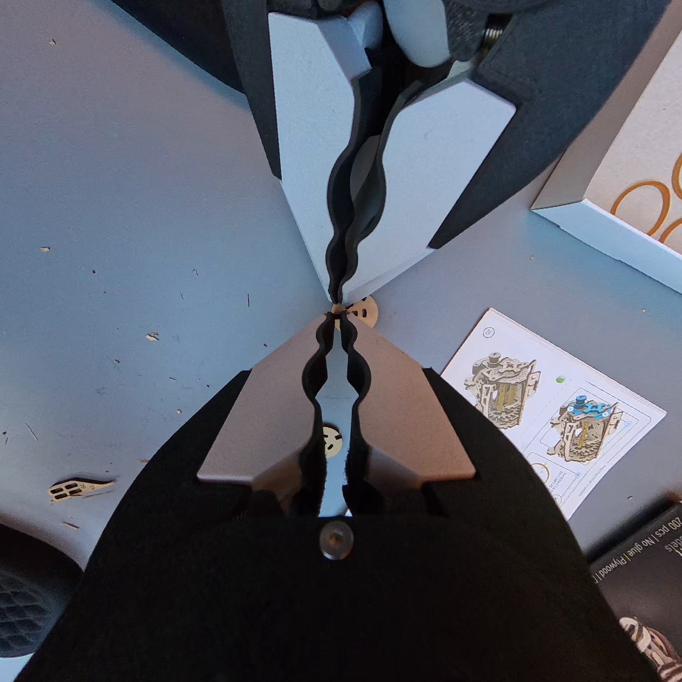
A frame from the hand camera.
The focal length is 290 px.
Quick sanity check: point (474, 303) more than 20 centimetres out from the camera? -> No.
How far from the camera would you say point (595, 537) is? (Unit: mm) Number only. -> 216
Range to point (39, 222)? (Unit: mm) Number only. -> 144
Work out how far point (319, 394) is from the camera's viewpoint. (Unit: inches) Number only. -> 7.0
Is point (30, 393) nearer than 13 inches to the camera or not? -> Yes.
